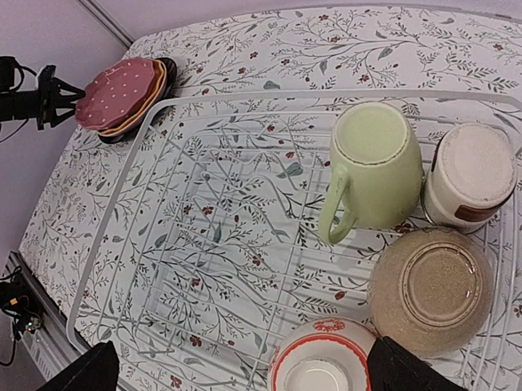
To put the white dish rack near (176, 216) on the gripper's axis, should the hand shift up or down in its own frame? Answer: For pointing at the white dish rack near (176, 216), the required vertical shift in the gripper's own frame is down.
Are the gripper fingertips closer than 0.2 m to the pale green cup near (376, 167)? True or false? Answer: True
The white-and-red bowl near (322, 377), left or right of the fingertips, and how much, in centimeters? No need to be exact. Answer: Probably 6 cm to the right.
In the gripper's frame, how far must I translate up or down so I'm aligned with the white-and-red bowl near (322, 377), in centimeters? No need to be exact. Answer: The gripper's vertical error to the white-and-red bowl near (322, 377), expressed in its own frame, is 10 cm down.
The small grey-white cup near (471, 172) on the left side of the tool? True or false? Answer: False
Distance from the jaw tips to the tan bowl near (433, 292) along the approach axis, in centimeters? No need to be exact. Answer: The tan bowl near (433, 292): 7 cm.
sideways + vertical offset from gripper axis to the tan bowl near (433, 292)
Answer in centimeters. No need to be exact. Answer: The alignment correction needed for the tan bowl near (433, 292) in the gripper's own frame is 13 cm to the right and 4 cm down.
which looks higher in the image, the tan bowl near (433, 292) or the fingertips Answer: The tan bowl near (433, 292) is higher in the image.
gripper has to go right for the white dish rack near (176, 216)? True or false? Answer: False
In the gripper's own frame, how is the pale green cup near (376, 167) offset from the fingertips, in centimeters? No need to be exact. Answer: The fingertips will meet the pale green cup near (376, 167) after a gripper-frame move of 9 cm to the right, 3 cm up and 12 cm forward.
